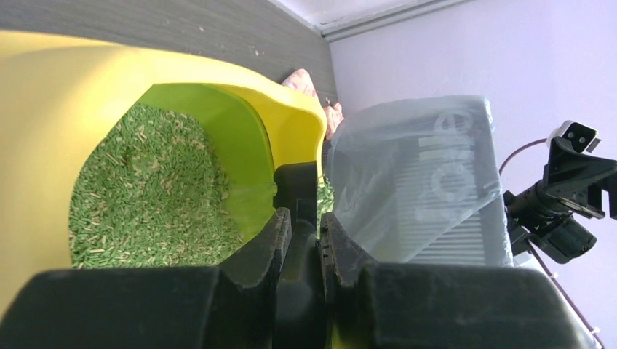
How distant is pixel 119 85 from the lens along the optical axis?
0.106 metres

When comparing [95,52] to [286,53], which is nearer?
[95,52]

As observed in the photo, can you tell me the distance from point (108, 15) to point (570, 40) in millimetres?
865

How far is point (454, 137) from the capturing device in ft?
1.086

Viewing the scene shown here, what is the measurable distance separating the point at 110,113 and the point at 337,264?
0.287ft

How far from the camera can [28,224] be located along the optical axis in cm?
9.2

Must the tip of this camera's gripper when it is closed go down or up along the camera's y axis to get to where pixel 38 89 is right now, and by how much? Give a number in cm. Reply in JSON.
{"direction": "up", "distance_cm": 4.5}

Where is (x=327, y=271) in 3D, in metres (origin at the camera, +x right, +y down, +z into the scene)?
(0.005, 0.022, 0.074)

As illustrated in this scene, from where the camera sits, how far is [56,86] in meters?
0.096

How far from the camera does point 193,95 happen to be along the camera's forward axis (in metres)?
0.275

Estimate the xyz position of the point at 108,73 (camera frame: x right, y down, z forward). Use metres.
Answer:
(-0.067, -0.034, 0.104)

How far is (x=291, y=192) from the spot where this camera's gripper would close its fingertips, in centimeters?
3.4

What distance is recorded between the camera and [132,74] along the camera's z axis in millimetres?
111

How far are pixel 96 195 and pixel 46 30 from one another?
0.126 metres

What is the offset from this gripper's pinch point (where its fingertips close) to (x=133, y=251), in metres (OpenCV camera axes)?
(-0.135, 0.042, 0.096)

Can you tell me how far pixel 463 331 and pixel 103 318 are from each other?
3.6cm

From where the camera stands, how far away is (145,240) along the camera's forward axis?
0.259 m

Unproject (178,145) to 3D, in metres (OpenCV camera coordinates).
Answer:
(-0.125, -0.030, 0.302)

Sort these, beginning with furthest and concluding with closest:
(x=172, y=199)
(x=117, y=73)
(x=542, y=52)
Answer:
1. (x=542, y=52)
2. (x=172, y=199)
3. (x=117, y=73)

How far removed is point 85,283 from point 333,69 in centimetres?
88.9

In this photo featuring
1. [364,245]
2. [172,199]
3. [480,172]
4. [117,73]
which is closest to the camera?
[117,73]

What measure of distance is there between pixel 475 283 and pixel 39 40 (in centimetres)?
20.0

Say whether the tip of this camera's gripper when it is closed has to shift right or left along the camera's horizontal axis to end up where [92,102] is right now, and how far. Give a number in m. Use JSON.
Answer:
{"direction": "left", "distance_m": 0.066}

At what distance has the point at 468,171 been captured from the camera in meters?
0.314

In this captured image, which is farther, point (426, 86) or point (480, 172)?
point (426, 86)

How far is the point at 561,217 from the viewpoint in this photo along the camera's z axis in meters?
0.499
